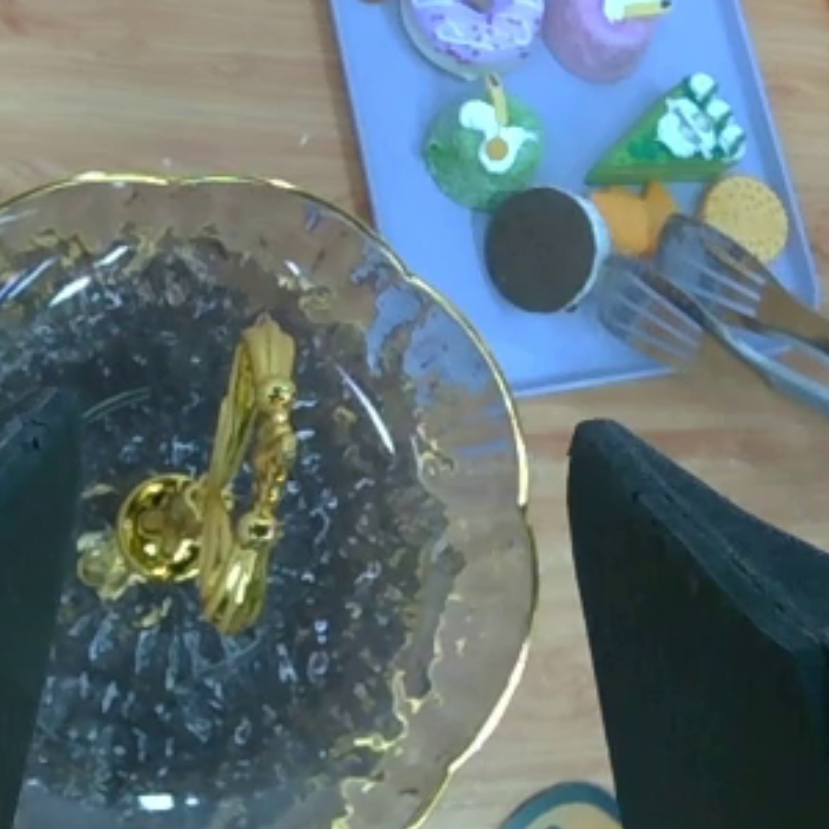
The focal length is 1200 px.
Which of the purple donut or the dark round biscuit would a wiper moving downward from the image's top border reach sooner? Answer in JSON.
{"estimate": "the purple donut"}
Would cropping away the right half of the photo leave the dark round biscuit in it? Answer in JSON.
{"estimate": "no"}
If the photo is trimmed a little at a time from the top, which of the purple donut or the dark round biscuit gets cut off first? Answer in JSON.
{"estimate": "the purple donut"}
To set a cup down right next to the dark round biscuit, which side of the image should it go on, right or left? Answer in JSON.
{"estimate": "right"}
